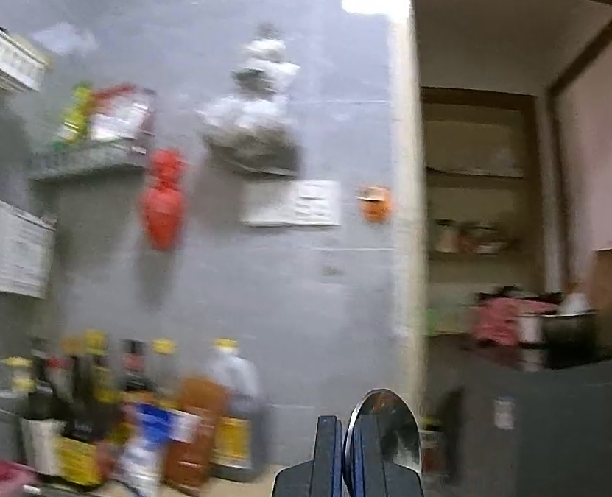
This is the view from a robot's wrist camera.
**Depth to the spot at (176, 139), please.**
about 0.90 meters

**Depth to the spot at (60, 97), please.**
about 0.91 meters

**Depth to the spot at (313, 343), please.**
about 0.83 meters

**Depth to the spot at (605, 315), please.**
about 1.29 meters

